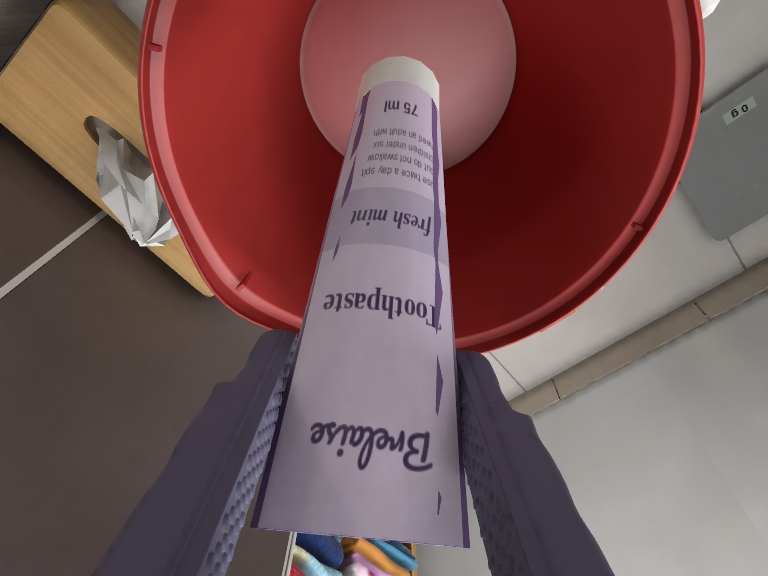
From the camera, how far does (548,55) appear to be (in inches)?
15.75

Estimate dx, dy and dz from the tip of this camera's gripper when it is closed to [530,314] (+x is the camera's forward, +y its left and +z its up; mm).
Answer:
(157, -96, 8)

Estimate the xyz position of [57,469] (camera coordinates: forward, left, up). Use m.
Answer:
(0.331, 0.211, -0.117)

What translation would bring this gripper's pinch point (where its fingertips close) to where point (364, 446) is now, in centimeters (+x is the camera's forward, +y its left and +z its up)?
(-3.8, 0.1, -1.5)

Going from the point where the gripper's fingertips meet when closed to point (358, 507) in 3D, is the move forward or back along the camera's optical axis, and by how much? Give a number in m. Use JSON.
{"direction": "back", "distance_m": 0.045}

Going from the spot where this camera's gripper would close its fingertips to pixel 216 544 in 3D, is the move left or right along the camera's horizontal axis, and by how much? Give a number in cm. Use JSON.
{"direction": "left", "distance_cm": 2.4}

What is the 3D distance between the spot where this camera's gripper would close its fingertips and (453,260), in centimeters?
24.8

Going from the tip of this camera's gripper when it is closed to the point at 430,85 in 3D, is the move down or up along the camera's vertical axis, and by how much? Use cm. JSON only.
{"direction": "up", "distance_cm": 10.6}

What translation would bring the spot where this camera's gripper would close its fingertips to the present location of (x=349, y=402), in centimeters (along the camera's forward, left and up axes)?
(-3.4, 0.5, -0.5)

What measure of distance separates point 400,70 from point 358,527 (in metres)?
0.164

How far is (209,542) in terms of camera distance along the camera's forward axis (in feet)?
0.260

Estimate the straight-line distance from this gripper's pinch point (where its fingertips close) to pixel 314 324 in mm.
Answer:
30

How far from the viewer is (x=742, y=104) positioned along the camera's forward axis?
1012mm

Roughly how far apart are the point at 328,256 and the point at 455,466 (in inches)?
2.80

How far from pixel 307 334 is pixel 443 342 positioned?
3.9 centimetres

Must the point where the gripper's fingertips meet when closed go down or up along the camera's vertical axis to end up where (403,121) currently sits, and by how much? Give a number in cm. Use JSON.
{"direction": "up", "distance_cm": 8.4}

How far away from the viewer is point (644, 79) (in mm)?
278

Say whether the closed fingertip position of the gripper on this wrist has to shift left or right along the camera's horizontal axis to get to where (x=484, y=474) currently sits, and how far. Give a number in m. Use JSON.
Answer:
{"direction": "right", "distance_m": 0.026}

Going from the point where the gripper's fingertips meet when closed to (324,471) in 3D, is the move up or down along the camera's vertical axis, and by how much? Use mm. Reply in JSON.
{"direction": "down", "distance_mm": 20}

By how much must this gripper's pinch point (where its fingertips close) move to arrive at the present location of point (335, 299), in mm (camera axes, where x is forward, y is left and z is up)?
(-19, 10, 21)
